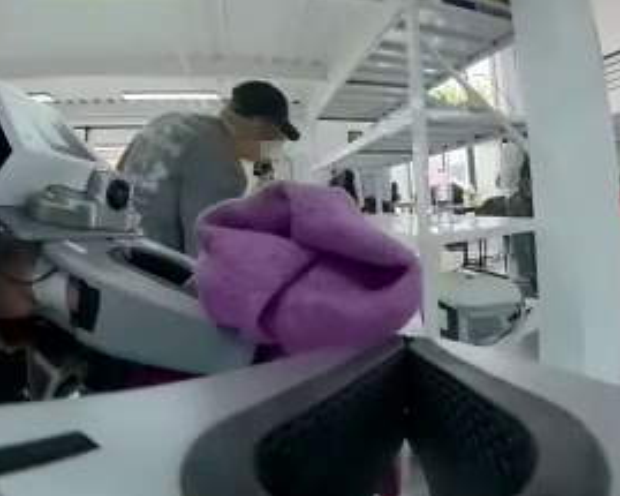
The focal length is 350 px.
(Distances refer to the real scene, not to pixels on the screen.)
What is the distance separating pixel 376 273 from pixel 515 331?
1.317 m

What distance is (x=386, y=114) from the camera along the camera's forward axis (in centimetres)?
262.8

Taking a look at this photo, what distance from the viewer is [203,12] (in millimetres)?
2864

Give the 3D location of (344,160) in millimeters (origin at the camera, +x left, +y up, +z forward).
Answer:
(-211, 564, 2224)

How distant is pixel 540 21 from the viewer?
0.853 m

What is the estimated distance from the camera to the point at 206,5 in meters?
2.740

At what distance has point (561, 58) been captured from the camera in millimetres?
825

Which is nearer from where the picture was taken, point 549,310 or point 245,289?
point 245,289

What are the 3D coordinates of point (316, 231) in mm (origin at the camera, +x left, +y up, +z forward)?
(-3, 6, 139)

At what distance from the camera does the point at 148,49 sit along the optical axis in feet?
11.791

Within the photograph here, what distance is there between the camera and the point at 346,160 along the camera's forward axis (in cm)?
222.7

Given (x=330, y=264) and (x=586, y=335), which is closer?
(x=330, y=264)

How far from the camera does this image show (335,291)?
0.141 m

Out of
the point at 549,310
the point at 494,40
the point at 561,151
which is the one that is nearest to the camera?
the point at 561,151

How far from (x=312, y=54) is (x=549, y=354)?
3.934 m

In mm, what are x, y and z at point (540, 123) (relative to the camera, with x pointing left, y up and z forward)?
(-780, 413, 962)

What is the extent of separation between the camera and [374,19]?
2521 mm

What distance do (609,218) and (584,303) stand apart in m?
0.310

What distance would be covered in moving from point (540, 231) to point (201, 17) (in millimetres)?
3405

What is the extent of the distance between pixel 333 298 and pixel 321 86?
471.3 cm

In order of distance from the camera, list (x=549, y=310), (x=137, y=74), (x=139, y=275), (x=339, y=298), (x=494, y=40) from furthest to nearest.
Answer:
(x=137, y=74), (x=494, y=40), (x=549, y=310), (x=139, y=275), (x=339, y=298)

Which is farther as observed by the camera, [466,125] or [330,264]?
[466,125]

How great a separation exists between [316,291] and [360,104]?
2501 millimetres
